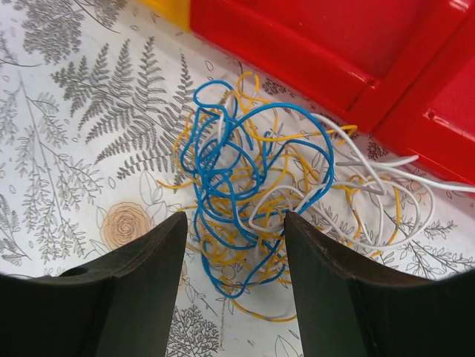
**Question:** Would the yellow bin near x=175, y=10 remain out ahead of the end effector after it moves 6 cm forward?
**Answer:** yes

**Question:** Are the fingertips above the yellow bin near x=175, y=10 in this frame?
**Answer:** no

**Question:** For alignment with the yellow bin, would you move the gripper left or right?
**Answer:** left

